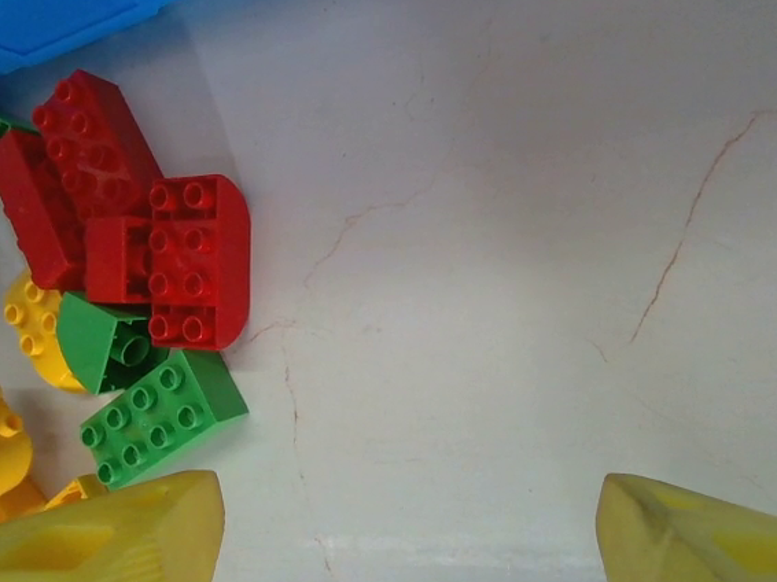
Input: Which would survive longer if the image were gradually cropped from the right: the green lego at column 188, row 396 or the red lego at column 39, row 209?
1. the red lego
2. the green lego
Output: 1
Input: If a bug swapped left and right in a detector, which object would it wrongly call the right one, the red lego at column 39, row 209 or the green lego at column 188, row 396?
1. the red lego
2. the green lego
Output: 1
